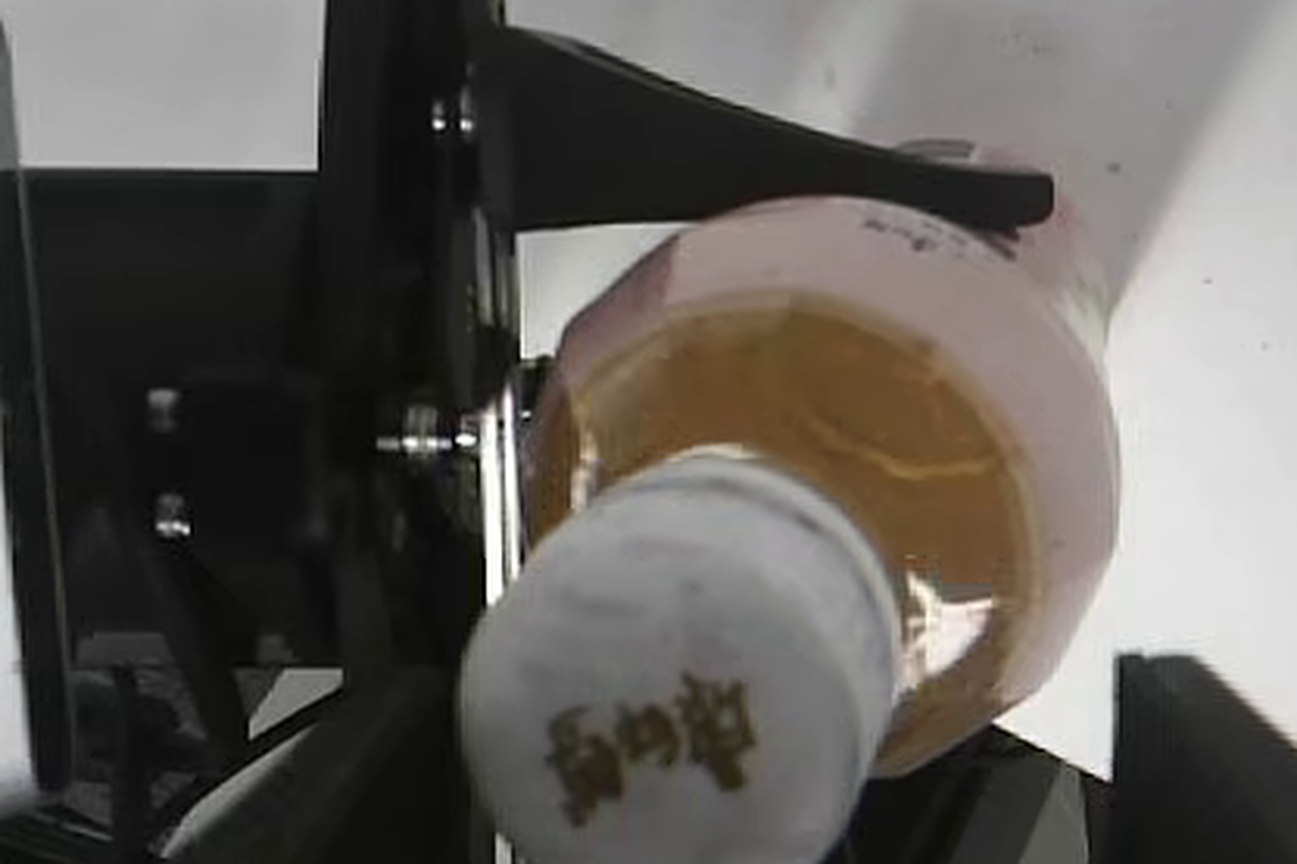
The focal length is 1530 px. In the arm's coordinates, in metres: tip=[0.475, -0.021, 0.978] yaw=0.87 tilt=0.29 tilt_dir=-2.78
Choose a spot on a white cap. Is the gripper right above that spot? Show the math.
White cap: pixel (684, 728)
Spot straight below the gripper: (784, 772)
Error right in the picture: about -0.003 m
Error up in the picture: about 0.012 m
Picture right, in the arm's axes = (cos(yaw), sin(yaw)) = (cos(0.87), sin(0.87)) = (0.645, 0.764)
Picture up, in the arm's axes = (-sin(yaw), cos(yaw)) = (-0.764, 0.645)
Move = error right * picture right + error up * picture up = -0.003 * (0.645, 0.764) + 0.012 * (-0.764, 0.645) = (-0.011, 0.005) m
New position = tip + move = (0.475, -0.021) + (-0.011, 0.005) = (0.464, -0.016) m
Length of the move = sqrt((-0.011)^2 + 0.005^2) = 0.012 m
Lined up (within 0.02 m)? 0.012 < 0.02, so yes
